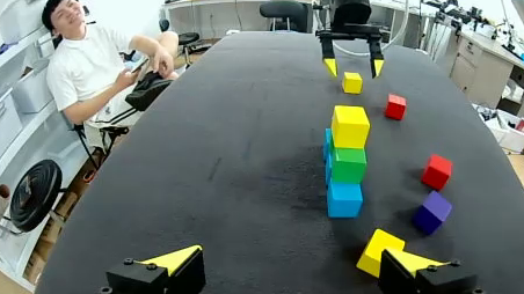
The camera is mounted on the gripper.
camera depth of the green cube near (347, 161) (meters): 0.22
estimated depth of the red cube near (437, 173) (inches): 10
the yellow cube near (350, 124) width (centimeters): 4
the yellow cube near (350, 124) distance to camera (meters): 0.22
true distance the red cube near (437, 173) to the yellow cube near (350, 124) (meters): 0.14
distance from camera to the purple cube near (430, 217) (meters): 0.22
